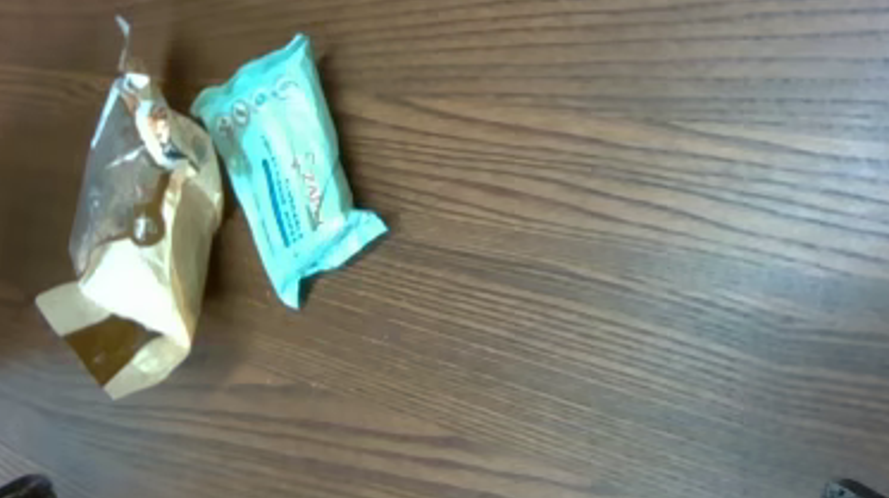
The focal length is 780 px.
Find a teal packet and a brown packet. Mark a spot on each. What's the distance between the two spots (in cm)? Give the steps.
Teal packet: pixel (265, 117), depth: about 40.6 cm
Brown packet: pixel (122, 313), depth: about 41.8 cm
Offset in the image plane: about 13.1 cm
Depth offset = 41.8 - 40.6 = 1.2 cm
Distance = sqrt(offset in the image plane^2 + depth offset^2) = sqrt(13.1^2 + 1.2^2) = 13.2 cm
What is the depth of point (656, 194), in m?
0.337
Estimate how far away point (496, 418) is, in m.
0.375
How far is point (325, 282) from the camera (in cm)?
42.8
